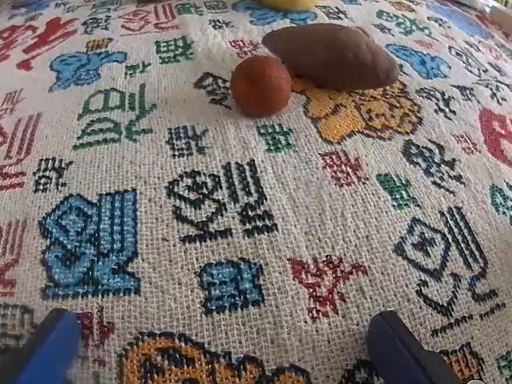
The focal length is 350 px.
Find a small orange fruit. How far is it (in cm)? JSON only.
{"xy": [260, 81], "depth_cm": 15.9}
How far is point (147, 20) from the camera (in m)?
0.264
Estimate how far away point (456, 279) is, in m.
0.119
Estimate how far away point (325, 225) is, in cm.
13.6
